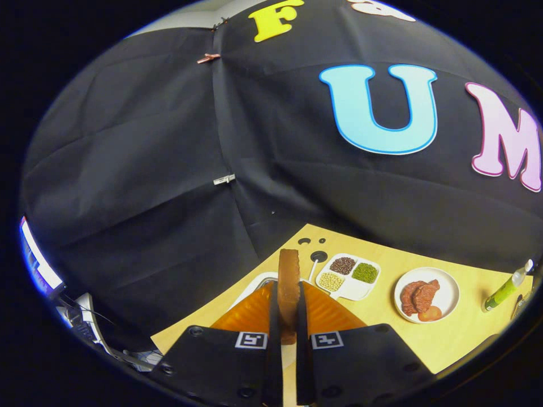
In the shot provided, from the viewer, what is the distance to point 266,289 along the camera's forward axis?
0.124 m

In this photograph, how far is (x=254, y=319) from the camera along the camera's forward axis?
0.083m

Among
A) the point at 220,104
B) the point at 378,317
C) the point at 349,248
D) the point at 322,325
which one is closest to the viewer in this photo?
the point at 322,325

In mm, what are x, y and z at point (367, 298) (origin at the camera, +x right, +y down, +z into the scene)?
(227, 264, 350)

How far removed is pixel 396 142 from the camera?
1.249 feet

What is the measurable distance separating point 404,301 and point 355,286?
13.7cm

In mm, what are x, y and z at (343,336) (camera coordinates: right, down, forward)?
(30, 67, 56)

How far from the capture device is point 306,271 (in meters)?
0.486

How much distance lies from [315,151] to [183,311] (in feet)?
3.308

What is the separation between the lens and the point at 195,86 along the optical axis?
0.635 m

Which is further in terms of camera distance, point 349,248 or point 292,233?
point 292,233

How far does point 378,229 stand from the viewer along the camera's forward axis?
1.780ft

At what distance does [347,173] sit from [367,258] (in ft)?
1.009

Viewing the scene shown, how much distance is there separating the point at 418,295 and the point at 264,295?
1.366 ft

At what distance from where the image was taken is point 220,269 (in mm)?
836

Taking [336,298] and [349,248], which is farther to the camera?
[349,248]

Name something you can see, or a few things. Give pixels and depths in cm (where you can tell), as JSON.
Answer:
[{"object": "green bottle", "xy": [504, 290]}, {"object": "white divided dish", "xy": [349, 276], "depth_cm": 41.4}, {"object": "white plate", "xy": [426, 295], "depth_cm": 26.6}, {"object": "light wooden table", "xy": [455, 334]}]

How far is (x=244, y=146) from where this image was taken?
30.64 inches
